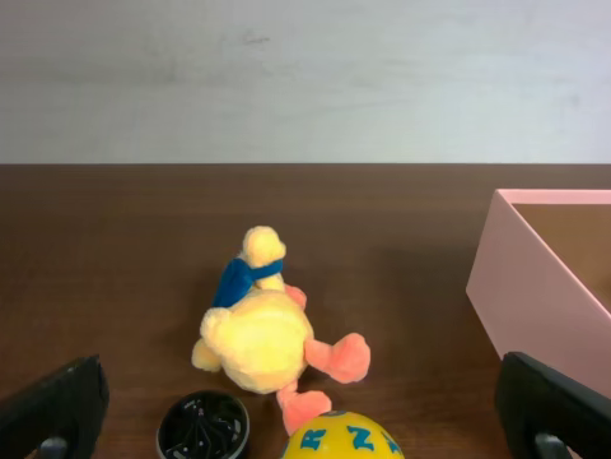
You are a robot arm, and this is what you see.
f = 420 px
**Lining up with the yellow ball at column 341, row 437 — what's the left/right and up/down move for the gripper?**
right by 0.018 metres, down by 0.095 metres

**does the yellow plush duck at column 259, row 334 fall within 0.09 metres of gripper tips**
nope

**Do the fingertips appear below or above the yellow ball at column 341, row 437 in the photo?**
above

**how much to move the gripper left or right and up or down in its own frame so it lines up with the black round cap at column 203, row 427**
left by 0.057 metres, down by 0.129 metres

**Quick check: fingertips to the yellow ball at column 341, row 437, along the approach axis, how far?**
approximately 0.056 metres

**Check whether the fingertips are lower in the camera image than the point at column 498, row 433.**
nope

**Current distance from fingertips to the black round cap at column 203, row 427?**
approximately 0.166 metres

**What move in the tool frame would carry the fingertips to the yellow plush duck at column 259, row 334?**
left by 0.028 metres, down by 0.099 metres, forward by 0.132 metres

